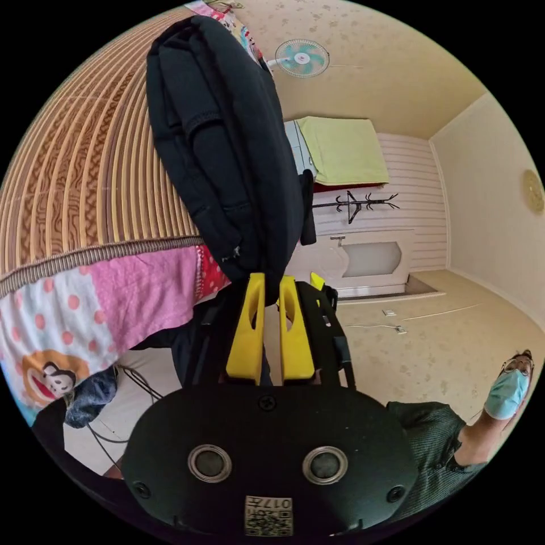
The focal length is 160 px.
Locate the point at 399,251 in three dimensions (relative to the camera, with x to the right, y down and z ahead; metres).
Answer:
(1.821, -0.378, 1.889)

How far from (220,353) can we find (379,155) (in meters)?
2.504

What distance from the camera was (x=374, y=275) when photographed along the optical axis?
6.901 feet

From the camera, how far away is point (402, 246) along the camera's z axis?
184.9cm

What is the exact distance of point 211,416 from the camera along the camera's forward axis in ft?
0.129

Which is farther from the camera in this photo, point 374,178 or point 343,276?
point 343,276

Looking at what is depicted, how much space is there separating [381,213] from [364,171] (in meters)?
0.630

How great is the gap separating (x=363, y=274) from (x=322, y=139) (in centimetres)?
190.2

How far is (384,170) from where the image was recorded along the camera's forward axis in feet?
4.868

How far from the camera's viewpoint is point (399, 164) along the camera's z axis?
1492 mm

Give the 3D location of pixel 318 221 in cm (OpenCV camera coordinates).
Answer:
(61.9, -77.6, 207.1)

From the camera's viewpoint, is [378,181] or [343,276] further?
[343,276]

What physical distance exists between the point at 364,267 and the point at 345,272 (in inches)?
11.49

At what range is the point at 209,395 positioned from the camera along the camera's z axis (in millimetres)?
46

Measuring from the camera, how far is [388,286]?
2090mm

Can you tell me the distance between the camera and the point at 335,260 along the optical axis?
7.197 ft

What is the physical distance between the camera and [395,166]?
4.985ft

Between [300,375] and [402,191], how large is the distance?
2.668m

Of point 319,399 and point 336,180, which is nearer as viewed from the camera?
point 319,399

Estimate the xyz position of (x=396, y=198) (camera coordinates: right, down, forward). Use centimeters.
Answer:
(170.0, -109.0, 167.2)

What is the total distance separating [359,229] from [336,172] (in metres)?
0.826
